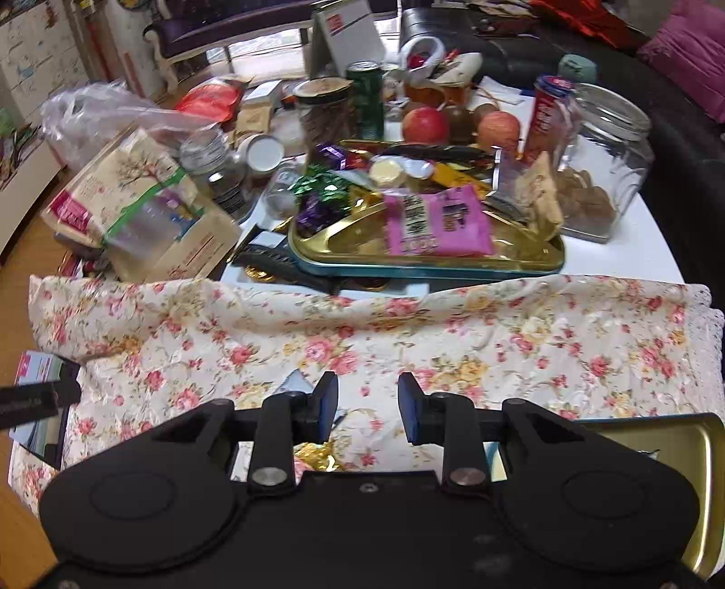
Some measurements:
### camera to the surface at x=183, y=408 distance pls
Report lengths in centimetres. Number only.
28.9

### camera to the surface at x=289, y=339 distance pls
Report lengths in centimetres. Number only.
32.8

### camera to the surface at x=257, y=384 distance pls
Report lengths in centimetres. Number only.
30.3

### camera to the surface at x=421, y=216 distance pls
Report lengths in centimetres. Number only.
31.9

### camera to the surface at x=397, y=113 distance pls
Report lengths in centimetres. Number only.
53.8

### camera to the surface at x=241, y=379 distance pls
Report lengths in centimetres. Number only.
30.7

